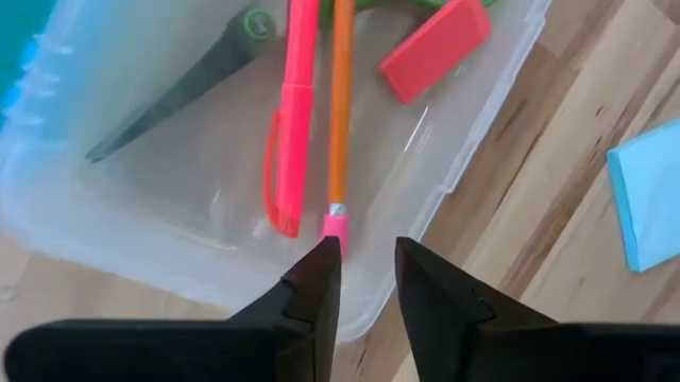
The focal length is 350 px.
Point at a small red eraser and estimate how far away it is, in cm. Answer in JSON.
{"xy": [454, 32], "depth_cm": 14.1}
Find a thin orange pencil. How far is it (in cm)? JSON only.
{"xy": [336, 223], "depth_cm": 14.7}
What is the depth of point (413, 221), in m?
0.170
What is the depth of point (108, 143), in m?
0.136
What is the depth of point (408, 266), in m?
0.090
